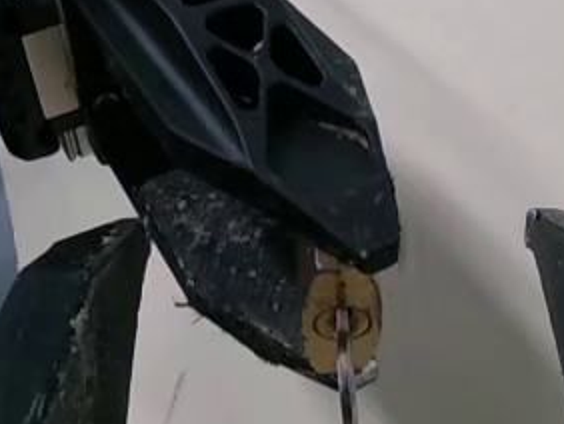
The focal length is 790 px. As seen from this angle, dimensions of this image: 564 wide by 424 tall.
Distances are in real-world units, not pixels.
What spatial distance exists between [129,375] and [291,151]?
3.4 centimetres

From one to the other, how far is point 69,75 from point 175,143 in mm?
43

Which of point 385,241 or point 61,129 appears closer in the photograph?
point 385,241

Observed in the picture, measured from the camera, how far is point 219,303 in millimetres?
122

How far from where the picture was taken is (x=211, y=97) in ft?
0.334

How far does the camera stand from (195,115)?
0.104 meters

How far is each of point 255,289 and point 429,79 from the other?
18.5 centimetres

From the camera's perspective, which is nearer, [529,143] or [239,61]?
[239,61]

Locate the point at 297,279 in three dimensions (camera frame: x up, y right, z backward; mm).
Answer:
(-9, 2, -114)

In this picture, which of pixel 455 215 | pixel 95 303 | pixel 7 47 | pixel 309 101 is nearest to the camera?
pixel 95 303

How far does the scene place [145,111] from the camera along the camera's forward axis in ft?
0.366

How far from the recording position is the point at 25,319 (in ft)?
0.237

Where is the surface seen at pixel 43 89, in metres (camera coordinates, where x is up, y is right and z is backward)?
(0.022, -0.043, -0.139)

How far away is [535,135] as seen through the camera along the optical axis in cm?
25.2

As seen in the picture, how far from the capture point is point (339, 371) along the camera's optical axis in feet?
0.361

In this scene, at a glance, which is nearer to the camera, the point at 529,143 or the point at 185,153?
the point at 185,153

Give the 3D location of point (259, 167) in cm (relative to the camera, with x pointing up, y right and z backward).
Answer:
(0.6, -0.3, -9.6)

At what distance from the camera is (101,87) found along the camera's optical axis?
0.138m

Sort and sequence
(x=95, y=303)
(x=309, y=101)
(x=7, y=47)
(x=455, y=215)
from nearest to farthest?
(x=95, y=303), (x=309, y=101), (x=7, y=47), (x=455, y=215)

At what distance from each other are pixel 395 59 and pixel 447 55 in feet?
0.066

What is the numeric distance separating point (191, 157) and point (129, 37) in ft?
0.077

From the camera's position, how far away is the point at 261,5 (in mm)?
109
